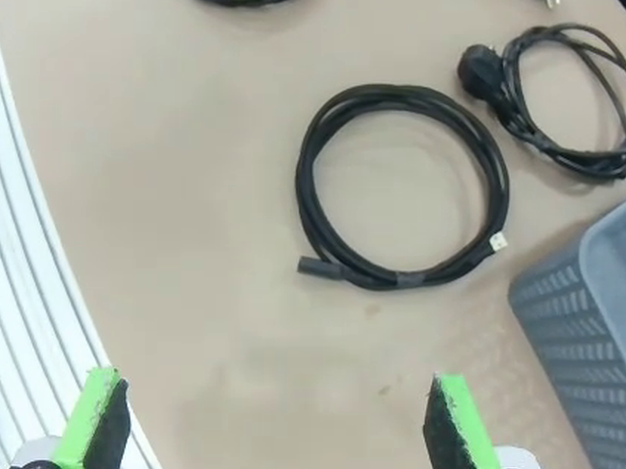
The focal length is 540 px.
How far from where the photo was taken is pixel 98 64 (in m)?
0.422

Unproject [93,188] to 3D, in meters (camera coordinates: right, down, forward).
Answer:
(-0.171, -0.036, 0.396)

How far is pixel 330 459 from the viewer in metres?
0.361

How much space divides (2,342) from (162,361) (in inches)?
10.32

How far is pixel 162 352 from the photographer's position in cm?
37.2

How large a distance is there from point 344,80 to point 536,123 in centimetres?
17.2

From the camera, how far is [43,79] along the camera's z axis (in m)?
0.416

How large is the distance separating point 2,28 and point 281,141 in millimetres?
298

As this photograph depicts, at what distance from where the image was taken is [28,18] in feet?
1.409

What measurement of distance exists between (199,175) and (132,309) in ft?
0.371

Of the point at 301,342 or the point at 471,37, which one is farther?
the point at 471,37

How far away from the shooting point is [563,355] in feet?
1.130

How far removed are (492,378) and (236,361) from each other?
0.191m

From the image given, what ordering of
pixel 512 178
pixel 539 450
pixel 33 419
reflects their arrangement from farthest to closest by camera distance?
pixel 33 419 → pixel 512 178 → pixel 539 450

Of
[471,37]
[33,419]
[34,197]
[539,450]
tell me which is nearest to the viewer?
[539,450]

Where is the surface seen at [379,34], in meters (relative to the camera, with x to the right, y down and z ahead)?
(0.057, -0.174, 0.444)

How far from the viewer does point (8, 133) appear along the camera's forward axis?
0.559 m

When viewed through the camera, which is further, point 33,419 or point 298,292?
point 33,419

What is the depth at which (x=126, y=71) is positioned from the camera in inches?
16.58

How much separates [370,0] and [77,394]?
1.558ft

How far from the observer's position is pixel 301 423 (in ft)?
1.200

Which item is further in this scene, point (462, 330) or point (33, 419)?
point (33, 419)

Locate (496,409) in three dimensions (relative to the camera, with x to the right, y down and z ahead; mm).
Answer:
(138, 132, 375)
